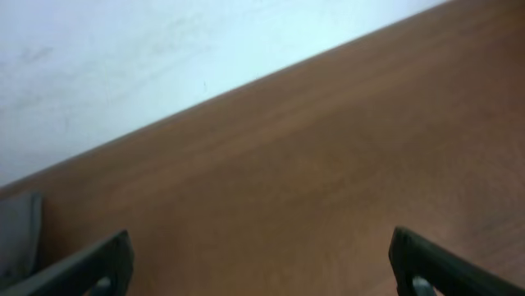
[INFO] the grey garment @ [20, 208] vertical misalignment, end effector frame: 15.5 centimeters down.
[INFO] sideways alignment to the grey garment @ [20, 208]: 32.4 centimeters to the left.
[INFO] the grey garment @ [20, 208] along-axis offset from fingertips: 21.0 centimeters.
